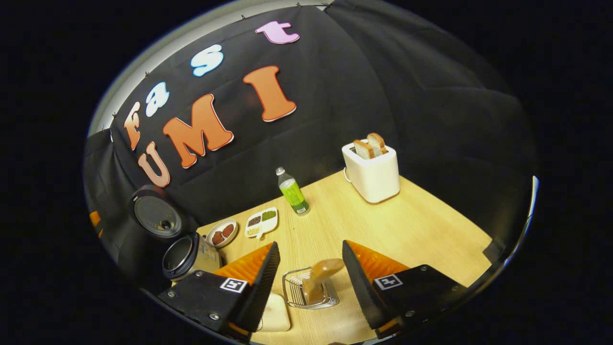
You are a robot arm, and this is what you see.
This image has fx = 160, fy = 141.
Between point (308,125) and the wooden table at (407,225), the lens is nearest to the wooden table at (407,225).
Between point (231,250) and point (288,117), the one more in the foreground is point (231,250).
A string stretched from the wooden table at (407,225) to point (308,125) would measure 23.8 in.
Point (262,103) is at a depth of 23.5 in.
The image puts point (338,89) at a depth of 24.2 in.
The camera's distance to point (184,143) comes out to 22.6 in.
Point (184,143) and point (271,89) are 21.1 in apart.
